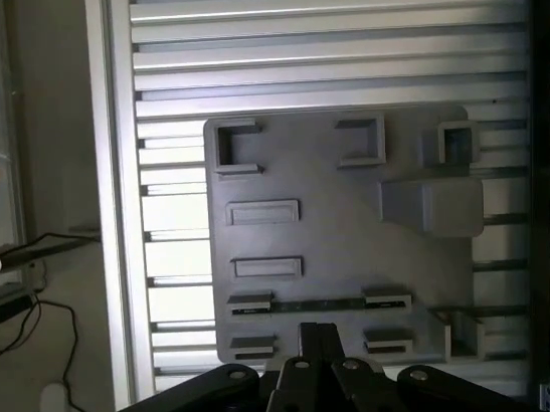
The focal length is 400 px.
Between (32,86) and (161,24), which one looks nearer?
(161,24)

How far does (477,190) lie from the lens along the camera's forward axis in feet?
0.60

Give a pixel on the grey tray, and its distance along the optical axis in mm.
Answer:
[330,235], 324 mm

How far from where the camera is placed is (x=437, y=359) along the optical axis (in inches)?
12.94

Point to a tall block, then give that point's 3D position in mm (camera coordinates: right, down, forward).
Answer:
[429, 203], at (74, -1, 188)

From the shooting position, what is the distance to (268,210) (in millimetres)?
320

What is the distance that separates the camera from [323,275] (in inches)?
12.83

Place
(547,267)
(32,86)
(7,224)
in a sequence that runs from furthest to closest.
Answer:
(32,86), (7,224), (547,267)

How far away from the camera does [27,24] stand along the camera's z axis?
1.19 metres

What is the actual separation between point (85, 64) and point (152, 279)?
1064 millimetres

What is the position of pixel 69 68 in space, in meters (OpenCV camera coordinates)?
(-0.605, -0.405, 1.187)

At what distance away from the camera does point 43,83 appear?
3.917 feet

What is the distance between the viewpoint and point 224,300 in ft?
1.09

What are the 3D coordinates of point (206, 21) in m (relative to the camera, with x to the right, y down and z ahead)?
(-0.057, -0.155, 0.336)

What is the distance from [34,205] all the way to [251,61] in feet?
3.72

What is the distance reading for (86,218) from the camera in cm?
120.4

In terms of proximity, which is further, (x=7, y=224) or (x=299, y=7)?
(x=7, y=224)

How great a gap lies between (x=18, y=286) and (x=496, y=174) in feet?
4.01

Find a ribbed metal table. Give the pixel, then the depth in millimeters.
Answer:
(319, 57), 330 millimeters

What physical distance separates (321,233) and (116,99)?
210mm
